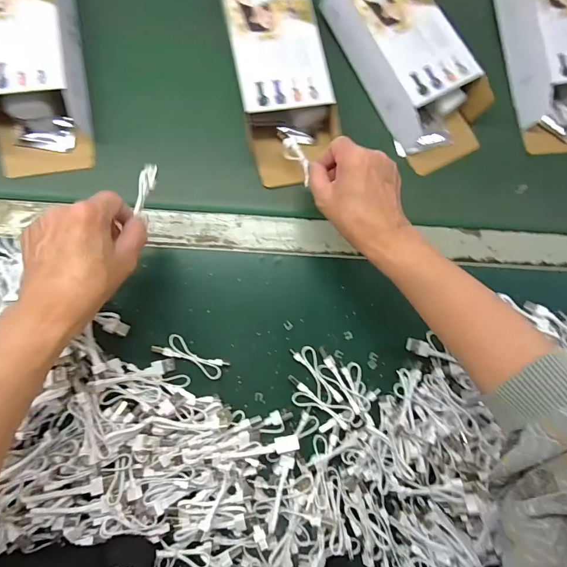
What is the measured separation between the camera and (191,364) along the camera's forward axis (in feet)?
1.287

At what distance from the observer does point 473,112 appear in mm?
451

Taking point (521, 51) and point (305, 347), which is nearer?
point (305, 347)

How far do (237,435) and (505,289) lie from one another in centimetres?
34.2

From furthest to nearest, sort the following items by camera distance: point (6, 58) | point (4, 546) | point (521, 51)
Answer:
point (521, 51)
point (6, 58)
point (4, 546)

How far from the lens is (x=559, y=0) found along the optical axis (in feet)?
1.440

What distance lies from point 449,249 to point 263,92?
0.277 metres

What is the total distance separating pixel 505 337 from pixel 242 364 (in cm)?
24.5

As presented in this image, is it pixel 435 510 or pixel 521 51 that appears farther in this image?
pixel 521 51

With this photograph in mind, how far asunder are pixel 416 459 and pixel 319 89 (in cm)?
40.0

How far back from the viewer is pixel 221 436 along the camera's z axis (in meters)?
0.371

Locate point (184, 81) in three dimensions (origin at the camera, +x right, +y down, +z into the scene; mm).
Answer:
(-131, -267, 480)

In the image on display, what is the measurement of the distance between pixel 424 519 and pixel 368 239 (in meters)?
0.280

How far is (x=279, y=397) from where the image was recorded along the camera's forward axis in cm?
39.7

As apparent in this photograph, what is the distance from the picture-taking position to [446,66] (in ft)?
1.368

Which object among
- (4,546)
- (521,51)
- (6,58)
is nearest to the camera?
(4,546)

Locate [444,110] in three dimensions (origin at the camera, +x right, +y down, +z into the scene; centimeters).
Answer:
(19.5, -21.2, 44.5)

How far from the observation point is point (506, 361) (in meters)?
0.276

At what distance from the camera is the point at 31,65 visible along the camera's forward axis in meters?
0.373

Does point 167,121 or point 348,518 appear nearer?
point 348,518

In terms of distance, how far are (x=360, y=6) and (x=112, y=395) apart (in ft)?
1.627

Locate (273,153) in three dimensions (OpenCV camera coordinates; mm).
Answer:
(-12, -153, 430)

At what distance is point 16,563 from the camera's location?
325 mm
